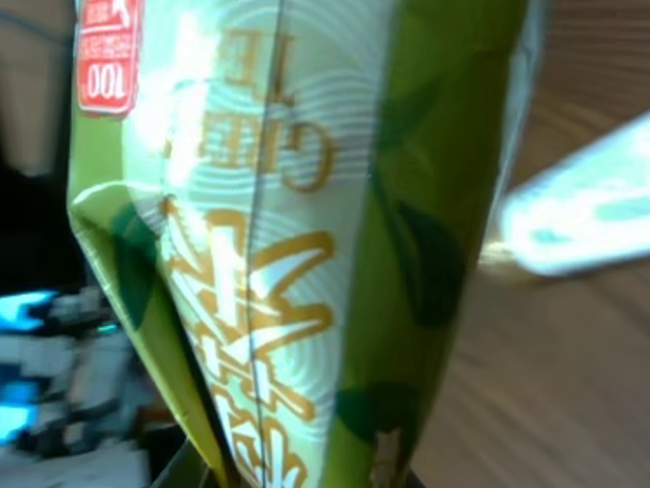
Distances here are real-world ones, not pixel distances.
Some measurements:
Between the spot at (190, 473) and the spot at (265, 335), what's the distance? No need to be exact. Use a full sentence.
The direct distance between the spot at (190, 473) and the spot at (265, 335) works out to 25 millimeters.
Estimate the distance from the camera to the spot at (546, 232). No need to be exact. Use a full sentence.
The photo places the spot at (546, 232) at a depth of 287 millimeters.
Find the real distance, not the image one, between the spot at (455, 262) and the spot at (452, 455). No need to be exact. Use a full sentence.
The distance separating the spot at (455, 262) and the spot at (452, 455) is roughly 351 millimeters.
please estimate depth for the spot at (288, 351)
No need to be exact. Use a full sentence.
The estimated depth of the spot at (288, 351) from the camera is 62 millimeters.
How much distance separates the camera from the spot at (455, 262)? No need to be exact. Tell me briefly.
The spot at (455, 262) sits 65 millimeters from the camera.
How far from the camera would you say the spot at (159, 67) is? No need to be exact. Use a full sentence.
The distance from the camera to the spot at (159, 67) comes out to 60 millimeters.
